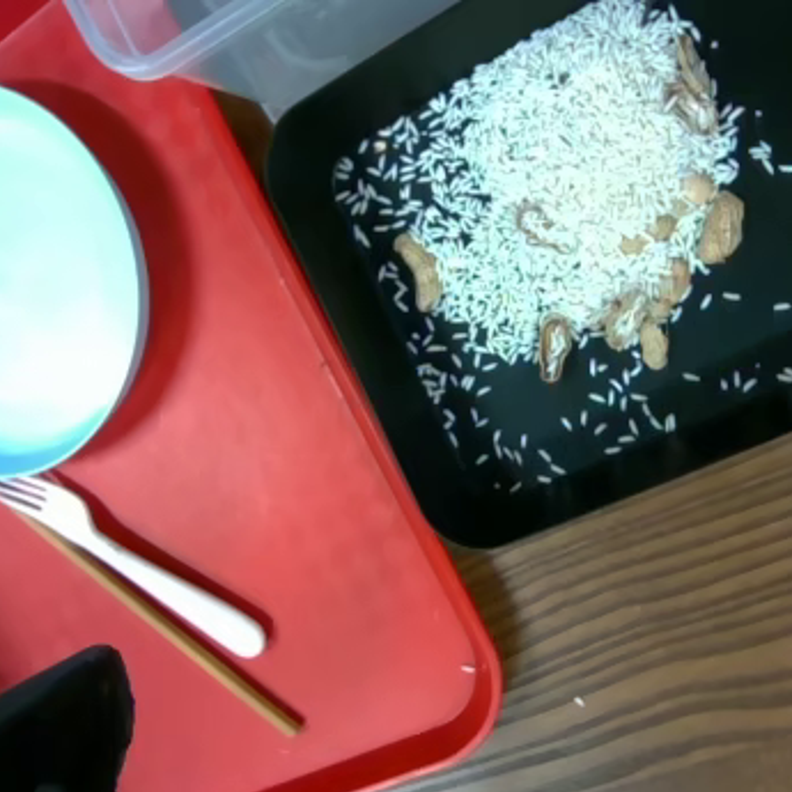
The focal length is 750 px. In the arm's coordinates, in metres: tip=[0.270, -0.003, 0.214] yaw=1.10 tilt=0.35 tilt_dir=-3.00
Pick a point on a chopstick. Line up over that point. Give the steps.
Chopstick: pixel (122, 593)
Going straight down, the gripper lands at: (598, 421)
Gap right in the image ≈ -0.235 m
Gap up in the image ≈ -0.098 m
Image right, in the arm's axes = (cos(yaw), sin(yaw)) = (cos(1.10), sin(1.10)) = (0.454, 0.891)
Image up, in the arm's axes = (-sin(yaw), cos(yaw)) = (-0.891, 0.454)
Move = gap right × image right + gap up × image up = -0.235 × (0.454, 0.891) + (-0.098) × (-0.891, 0.454) = (-0.019, -0.254) m
New position = tip + move = (0.270, -0.003) + (-0.019, -0.254) = (0.251, -0.257) m
Distance to move = √((-0.019)² + (-0.254)²) = 0.255 m
Lined up to begin with (within 0.02 m)? 0.255 ≥ 0.02, so no
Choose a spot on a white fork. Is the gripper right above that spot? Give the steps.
White fork: pixel (37, 497)
Going straight down, the gripper lands at: (598, 421)
Gap right in the image ≈ -0.282 m
Gap up in the image ≈ -0.050 m
Image right, in the arm's axes = (cos(yaw), sin(yaw)) = (cos(1.10), sin(1.10)) = (0.454, 0.891)
Image up, in the arm's axes = (-sin(yaw), cos(yaw)) = (-0.891, 0.454)
Move = gap right × image right + gap up × image up = -0.282 × (0.454, 0.891) + (-0.050) × (-0.891, 0.454) = (-0.083, -0.274) m
New position = tip + move = (0.270, -0.003) + (-0.083, -0.274) = (0.187, -0.277) m
Distance to move = √((-0.083)² + (-0.274)²) = 0.286 m
Lined up (within 0.02 m)? 0.286 ≥ 0.02, so no
